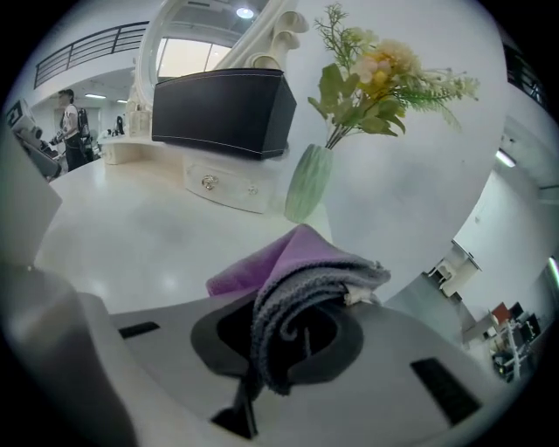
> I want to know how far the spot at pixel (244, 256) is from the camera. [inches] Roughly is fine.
Approximately 6 in
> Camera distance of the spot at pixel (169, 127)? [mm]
Approximately 132 mm
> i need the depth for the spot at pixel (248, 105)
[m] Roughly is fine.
Approximately 0.10 m
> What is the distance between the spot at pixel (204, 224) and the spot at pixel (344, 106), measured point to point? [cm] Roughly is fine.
Approximately 24 cm
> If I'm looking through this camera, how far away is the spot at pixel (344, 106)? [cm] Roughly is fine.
Approximately 12 cm
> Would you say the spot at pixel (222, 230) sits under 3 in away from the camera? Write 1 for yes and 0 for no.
0
